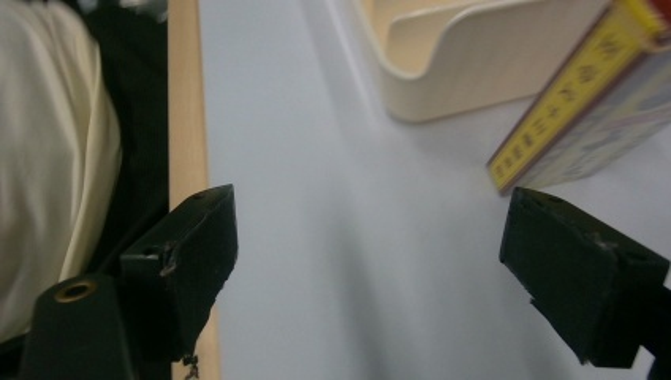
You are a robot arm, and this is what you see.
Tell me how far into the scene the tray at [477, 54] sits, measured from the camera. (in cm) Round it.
Maybe 17 cm.

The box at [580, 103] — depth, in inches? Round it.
5 in or so.

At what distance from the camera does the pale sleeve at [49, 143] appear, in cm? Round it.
The pale sleeve at [49, 143] sits about 24 cm away.

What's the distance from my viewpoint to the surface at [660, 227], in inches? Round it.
8 in, roughly.

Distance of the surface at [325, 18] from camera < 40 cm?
Yes

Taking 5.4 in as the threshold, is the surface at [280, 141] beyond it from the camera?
Yes

